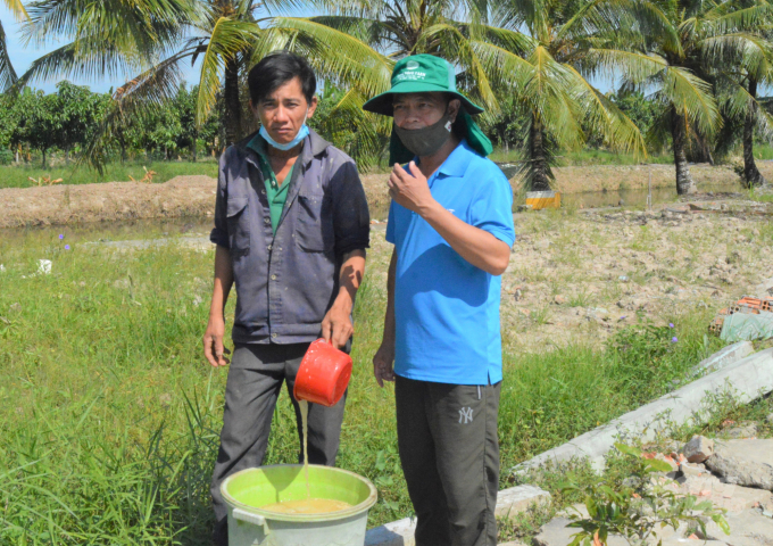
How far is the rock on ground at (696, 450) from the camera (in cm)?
337.5
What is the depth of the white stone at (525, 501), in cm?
288.5
